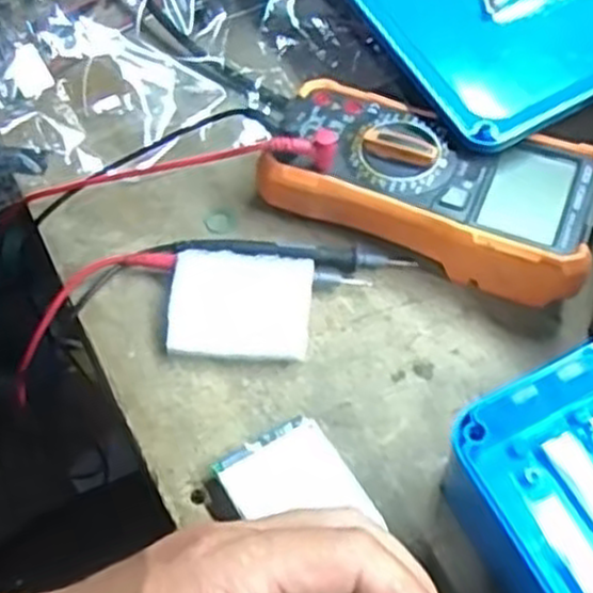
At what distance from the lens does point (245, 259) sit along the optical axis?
0.441 meters

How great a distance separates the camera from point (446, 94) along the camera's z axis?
18.39 inches

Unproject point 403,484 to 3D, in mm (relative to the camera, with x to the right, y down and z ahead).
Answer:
(49, 86, 402)

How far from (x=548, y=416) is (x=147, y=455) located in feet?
0.615

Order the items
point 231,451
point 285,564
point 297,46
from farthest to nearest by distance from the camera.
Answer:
1. point 297,46
2. point 231,451
3. point 285,564

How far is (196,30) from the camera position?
0.520 m

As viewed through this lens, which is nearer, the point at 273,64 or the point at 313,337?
the point at 313,337

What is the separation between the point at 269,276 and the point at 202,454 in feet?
0.317

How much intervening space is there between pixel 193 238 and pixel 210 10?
0.513ft

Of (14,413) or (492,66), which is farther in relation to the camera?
(14,413)

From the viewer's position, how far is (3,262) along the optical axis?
1127 mm

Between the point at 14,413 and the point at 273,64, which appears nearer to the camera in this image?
the point at 273,64

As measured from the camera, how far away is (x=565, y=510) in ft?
1.278

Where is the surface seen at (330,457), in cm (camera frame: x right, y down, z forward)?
(1.5, 7.3, 39.5)

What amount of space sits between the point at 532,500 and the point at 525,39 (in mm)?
249

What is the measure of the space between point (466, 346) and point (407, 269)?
1.98 inches

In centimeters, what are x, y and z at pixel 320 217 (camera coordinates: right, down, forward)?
(1.3, -4.3, 45.9)

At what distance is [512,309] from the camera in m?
0.448

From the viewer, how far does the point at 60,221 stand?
1.530 ft

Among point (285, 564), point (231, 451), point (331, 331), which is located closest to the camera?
point (285, 564)

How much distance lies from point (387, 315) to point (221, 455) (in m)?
0.115

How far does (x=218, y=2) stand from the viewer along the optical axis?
514mm

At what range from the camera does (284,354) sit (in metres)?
0.428
